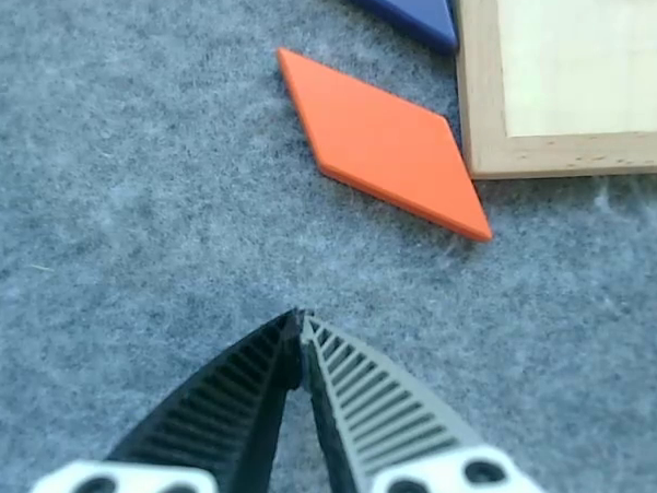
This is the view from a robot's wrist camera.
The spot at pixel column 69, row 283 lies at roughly 5.2 inches from the camera.
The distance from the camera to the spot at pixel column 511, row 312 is 5.1 inches.
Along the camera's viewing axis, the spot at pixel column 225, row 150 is 5.4 inches out.
